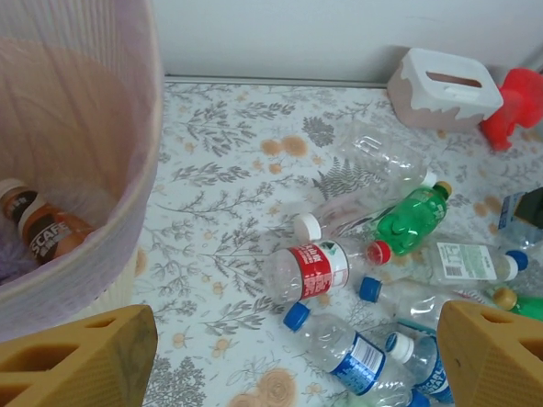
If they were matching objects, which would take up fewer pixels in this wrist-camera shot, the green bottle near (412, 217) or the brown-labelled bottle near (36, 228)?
the green bottle
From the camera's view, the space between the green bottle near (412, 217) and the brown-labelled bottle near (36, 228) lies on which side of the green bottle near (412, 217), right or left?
left
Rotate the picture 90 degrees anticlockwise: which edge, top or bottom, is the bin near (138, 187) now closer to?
bottom
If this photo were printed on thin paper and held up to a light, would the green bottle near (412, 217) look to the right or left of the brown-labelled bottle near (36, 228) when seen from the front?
right
